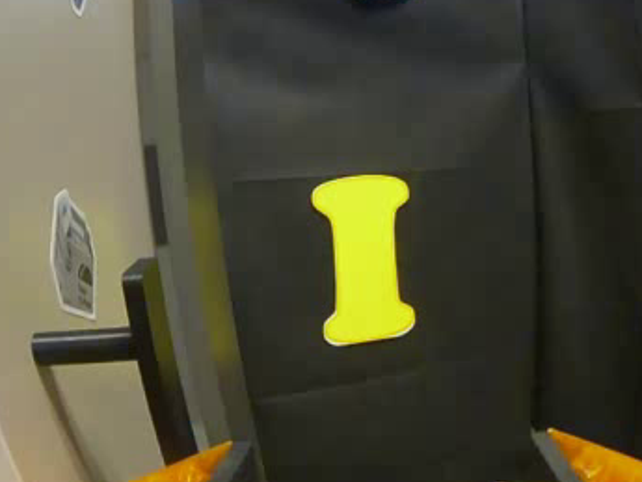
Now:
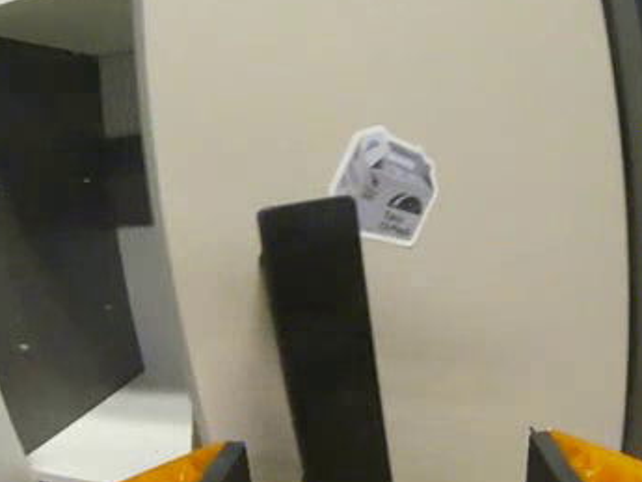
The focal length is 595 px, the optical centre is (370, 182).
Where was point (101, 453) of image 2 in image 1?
out of view
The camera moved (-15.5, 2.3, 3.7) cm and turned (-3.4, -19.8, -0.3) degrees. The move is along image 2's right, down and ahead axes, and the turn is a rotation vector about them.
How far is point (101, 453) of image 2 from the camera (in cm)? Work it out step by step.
Match in image 1: out of view, so can't triangulate
Estimated depth ≈ 45.9 cm
